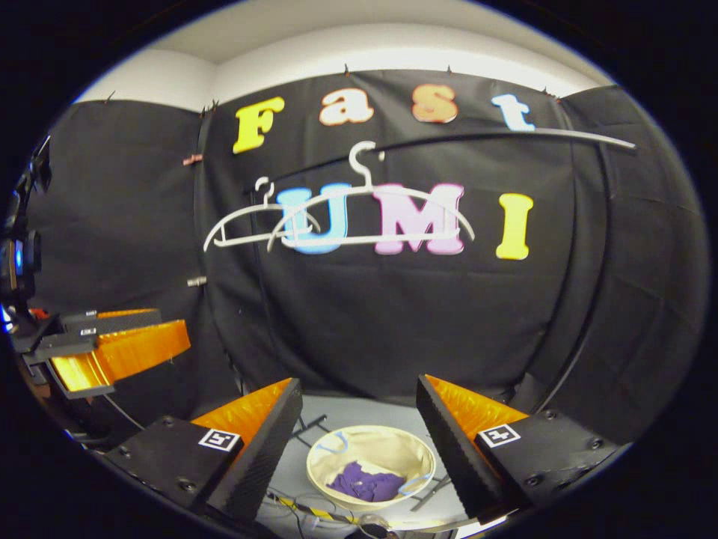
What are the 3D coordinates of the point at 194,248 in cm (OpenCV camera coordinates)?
(-80.3, -12.4, 97.1)

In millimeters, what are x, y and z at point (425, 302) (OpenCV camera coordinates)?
(272, 154, 946)

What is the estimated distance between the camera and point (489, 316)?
2.953ft

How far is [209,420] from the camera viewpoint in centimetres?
7.3

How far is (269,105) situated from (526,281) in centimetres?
144.1

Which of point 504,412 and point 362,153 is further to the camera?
point 362,153

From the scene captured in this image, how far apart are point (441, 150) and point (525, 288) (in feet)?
2.338

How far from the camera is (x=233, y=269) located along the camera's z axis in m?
1.049

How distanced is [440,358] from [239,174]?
135.3 centimetres

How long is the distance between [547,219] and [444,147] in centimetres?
53.1

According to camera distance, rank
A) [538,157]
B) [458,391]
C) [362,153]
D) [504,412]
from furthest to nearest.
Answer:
1. [538,157]
2. [362,153]
3. [458,391]
4. [504,412]

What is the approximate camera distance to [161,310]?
2.668 feet

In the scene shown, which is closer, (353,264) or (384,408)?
(353,264)

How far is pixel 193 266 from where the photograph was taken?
37.90 inches

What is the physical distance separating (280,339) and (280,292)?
30.3 cm

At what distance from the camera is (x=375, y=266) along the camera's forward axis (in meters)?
0.951

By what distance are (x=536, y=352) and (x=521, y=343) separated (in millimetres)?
172

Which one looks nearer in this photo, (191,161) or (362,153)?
(362,153)

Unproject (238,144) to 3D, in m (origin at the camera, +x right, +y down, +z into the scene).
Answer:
(-0.561, -0.667, 0.874)

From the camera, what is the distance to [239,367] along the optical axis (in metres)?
1.144

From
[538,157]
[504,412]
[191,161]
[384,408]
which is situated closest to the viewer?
[504,412]

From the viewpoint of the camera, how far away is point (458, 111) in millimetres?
712

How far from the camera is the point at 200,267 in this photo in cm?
100.8
